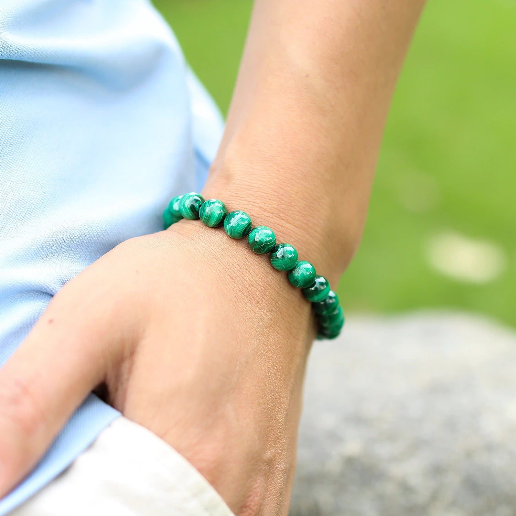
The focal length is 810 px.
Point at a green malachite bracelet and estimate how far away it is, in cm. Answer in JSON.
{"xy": [265, 246], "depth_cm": 25.3}
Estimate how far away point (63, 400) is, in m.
0.22
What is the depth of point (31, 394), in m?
0.21
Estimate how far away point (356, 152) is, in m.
0.28
